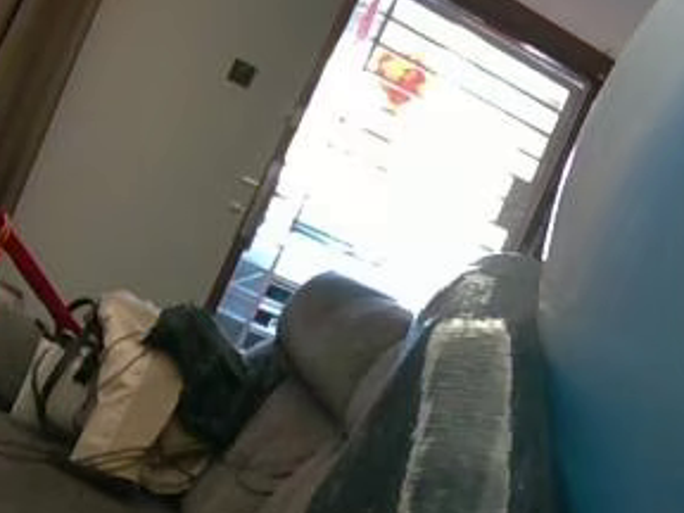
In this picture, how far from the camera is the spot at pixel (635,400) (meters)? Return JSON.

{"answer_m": 0.069}

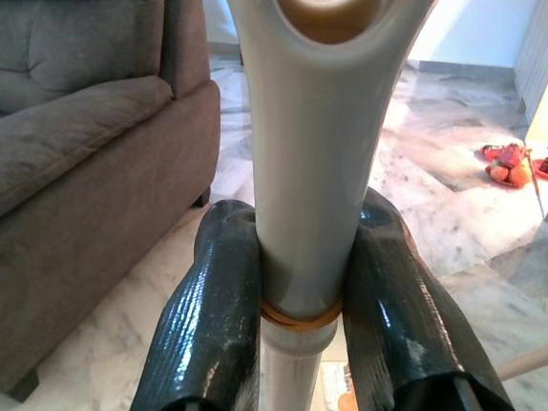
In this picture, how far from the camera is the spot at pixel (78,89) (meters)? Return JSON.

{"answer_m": 0.923}

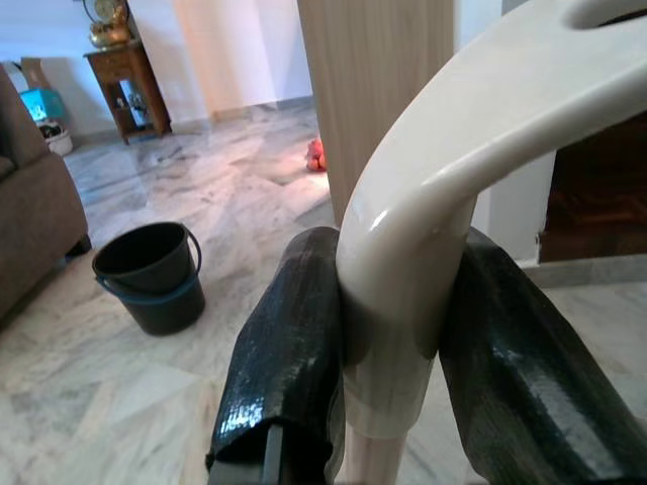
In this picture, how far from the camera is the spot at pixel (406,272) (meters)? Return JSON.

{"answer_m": 0.063}

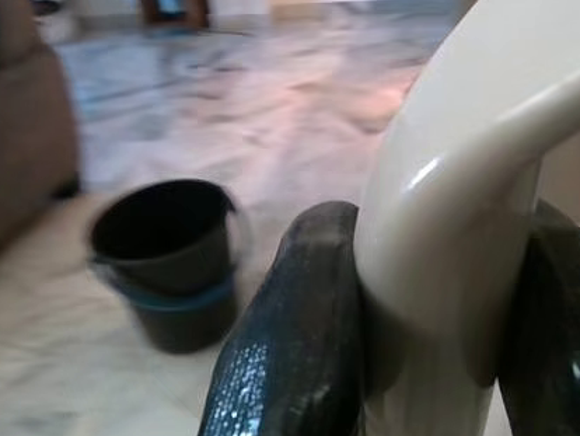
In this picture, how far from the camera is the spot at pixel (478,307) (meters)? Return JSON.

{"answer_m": 0.066}

